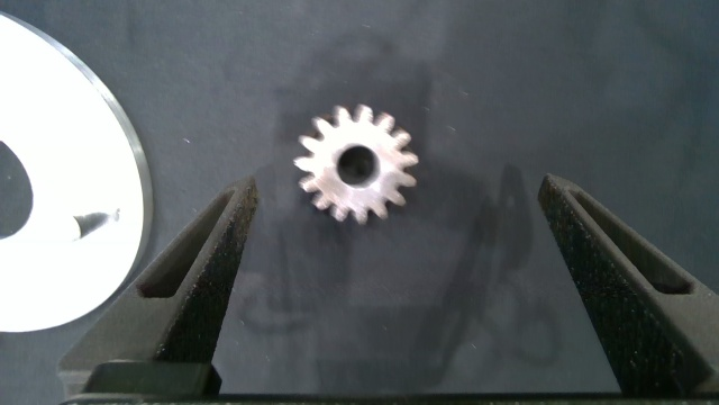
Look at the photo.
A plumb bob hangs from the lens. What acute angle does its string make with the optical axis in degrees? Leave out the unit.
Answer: 16
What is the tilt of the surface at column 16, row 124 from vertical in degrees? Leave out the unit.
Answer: 89
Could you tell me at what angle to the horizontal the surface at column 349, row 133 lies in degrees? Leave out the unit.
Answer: 7
